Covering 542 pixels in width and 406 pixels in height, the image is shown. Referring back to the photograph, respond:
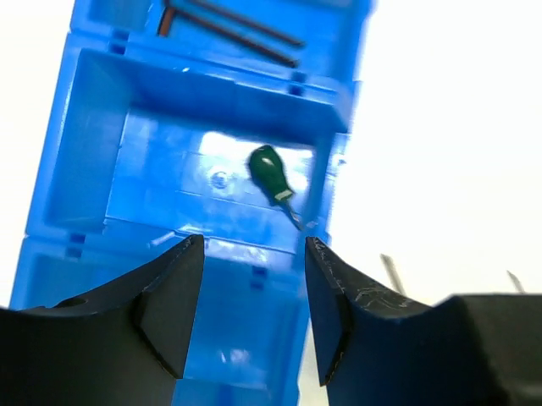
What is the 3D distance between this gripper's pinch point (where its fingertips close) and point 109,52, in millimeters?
194

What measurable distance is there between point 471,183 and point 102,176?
40.6 cm

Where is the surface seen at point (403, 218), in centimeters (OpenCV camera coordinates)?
(15.9, 1.4, 37.9)

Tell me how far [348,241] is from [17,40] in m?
0.411

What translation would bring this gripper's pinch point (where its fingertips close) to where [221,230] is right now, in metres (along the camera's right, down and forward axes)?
(-0.041, 0.009, 0.210)

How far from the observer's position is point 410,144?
0.381m

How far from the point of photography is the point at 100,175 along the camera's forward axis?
31.7 centimetres

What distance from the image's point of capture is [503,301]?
0.033 meters

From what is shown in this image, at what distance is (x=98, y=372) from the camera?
6.1cm

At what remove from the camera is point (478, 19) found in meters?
0.393

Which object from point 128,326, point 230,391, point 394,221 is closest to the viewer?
point 128,326

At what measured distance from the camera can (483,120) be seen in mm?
390

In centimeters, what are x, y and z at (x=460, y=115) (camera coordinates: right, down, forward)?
(23.1, -10.7, 38.8)

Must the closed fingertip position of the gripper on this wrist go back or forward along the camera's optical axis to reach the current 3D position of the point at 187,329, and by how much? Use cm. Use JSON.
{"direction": "back", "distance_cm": 2.9}

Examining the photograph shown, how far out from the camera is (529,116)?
1.300 ft

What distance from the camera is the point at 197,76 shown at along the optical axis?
253mm

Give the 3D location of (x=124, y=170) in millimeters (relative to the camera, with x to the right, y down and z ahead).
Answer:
(-147, -38, 349)

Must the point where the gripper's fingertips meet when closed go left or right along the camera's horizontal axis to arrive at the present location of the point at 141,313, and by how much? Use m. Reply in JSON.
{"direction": "left", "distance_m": 0.023}

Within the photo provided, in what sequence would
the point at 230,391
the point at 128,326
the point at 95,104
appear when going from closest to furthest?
the point at 128,326 → the point at 95,104 → the point at 230,391

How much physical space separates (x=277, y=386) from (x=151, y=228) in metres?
0.206

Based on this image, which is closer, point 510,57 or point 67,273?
point 67,273

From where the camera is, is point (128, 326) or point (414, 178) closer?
point (128, 326)

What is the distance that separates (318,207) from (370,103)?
0.482 ft

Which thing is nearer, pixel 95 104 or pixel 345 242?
pixel 95 104

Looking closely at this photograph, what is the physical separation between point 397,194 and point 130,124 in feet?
0.996

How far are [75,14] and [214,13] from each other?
0.161 m

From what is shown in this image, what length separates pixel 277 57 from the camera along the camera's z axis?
363 millimetres
